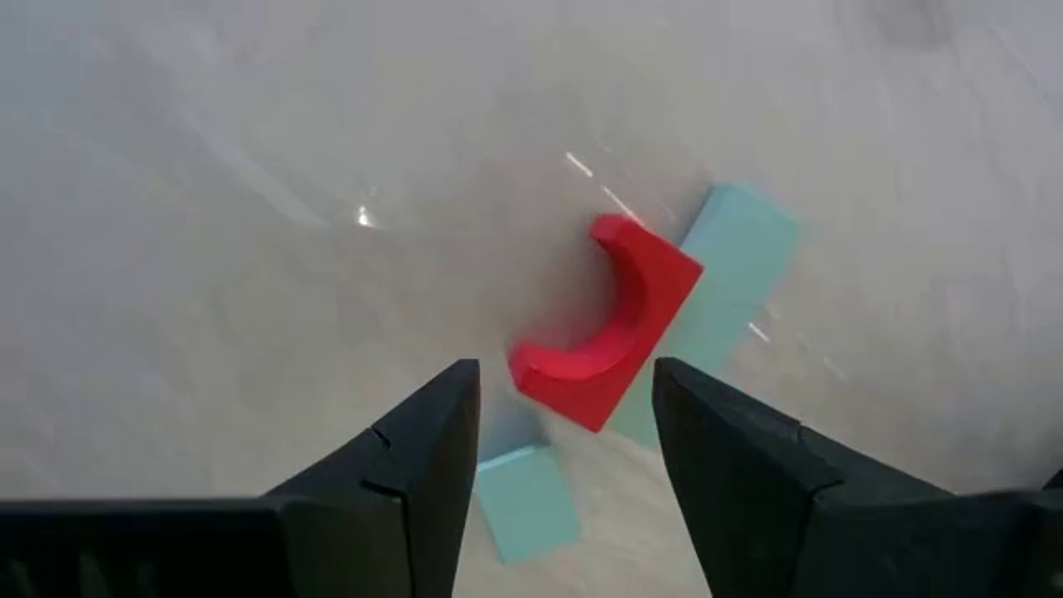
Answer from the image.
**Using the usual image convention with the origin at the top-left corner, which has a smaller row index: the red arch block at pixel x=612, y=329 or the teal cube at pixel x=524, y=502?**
the red arch block

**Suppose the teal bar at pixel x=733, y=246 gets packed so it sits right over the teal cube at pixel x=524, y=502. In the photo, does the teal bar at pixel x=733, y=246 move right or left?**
left

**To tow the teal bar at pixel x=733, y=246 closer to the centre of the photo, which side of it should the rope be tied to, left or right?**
left

